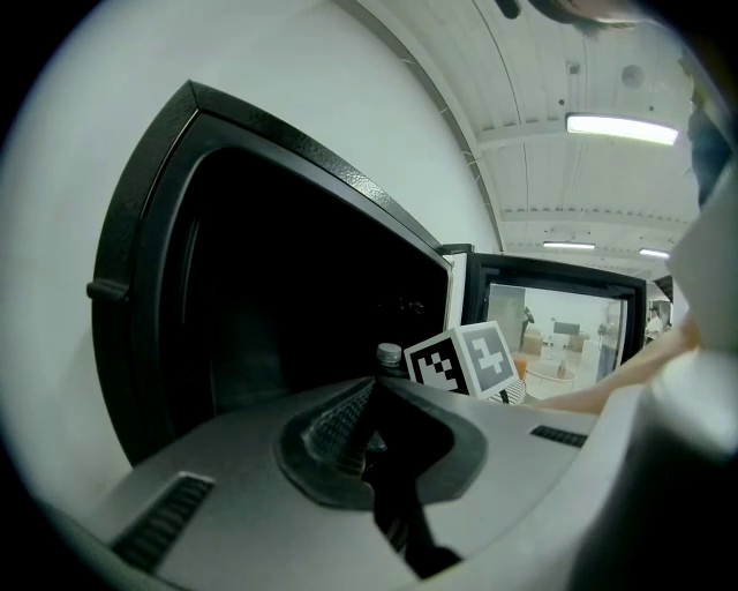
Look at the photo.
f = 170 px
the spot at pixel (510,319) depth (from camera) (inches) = 9.8
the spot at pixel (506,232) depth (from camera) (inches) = 129.9
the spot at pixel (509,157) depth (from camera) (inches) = 60.1
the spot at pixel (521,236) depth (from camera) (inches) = 129.5
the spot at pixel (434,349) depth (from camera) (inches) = 6.8
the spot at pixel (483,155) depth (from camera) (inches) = 59.4
